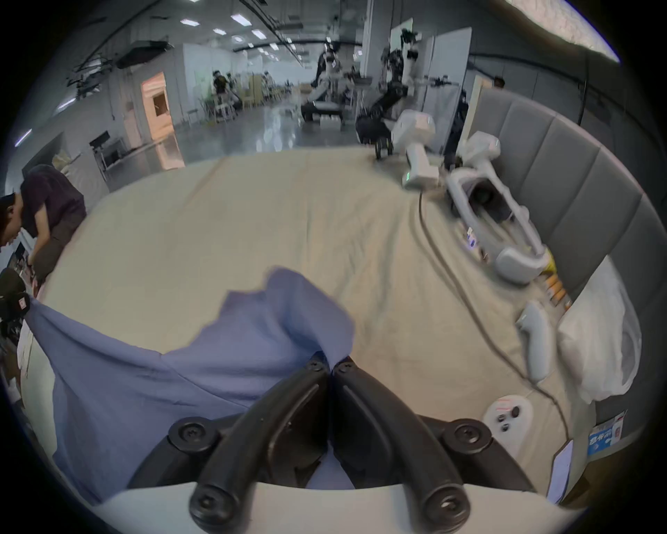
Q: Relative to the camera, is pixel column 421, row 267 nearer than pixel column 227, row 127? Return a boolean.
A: true
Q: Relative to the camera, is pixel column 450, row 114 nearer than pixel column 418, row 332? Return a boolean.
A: false
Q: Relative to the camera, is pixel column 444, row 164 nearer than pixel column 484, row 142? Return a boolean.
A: false
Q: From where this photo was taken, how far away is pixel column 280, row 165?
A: 477 millimeters
